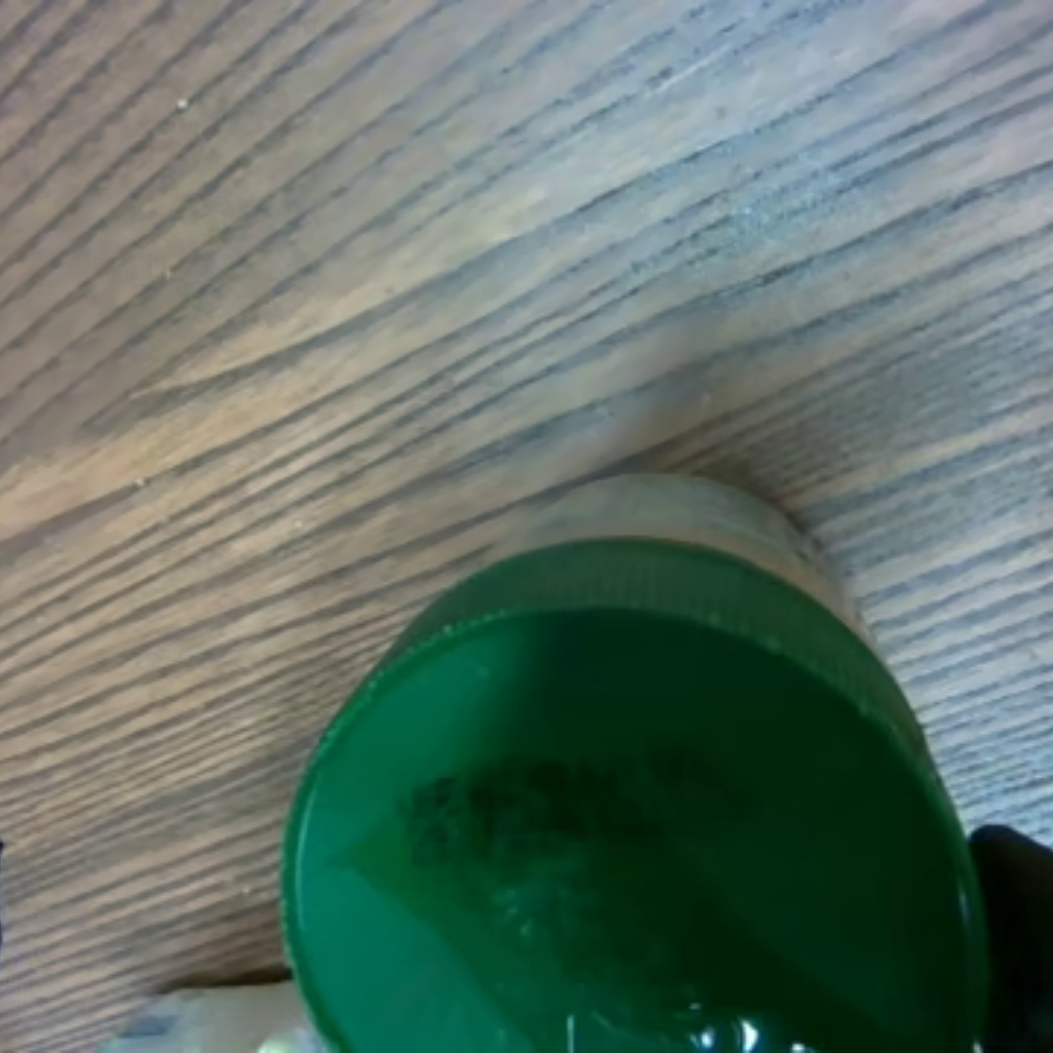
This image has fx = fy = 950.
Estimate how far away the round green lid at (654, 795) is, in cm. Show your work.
Physical size: about 5.7 cm
Edges: (299, 795), (943, 795)
Size in the image = 943 - 299 = 644 px
Depth = focal length * physical size / size in the image = 950 * 5.7 / 644 = 8.4 cm
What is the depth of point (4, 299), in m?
0.184
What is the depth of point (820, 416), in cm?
15.6
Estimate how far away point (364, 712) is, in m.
0.087
